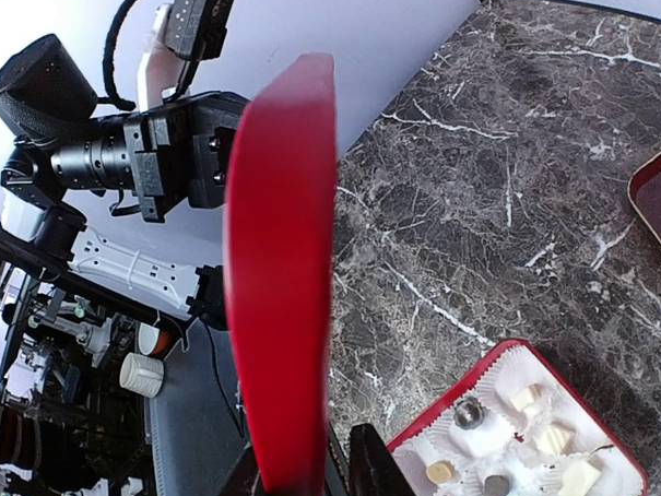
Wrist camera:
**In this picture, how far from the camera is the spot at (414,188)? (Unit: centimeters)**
52.0 cm

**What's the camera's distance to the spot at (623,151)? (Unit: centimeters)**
31.5 cm

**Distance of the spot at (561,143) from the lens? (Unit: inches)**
14.8 in

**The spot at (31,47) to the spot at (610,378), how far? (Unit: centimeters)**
50.6 cm

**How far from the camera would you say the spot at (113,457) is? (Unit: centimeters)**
220.9 cm

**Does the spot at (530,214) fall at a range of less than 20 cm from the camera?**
Nope

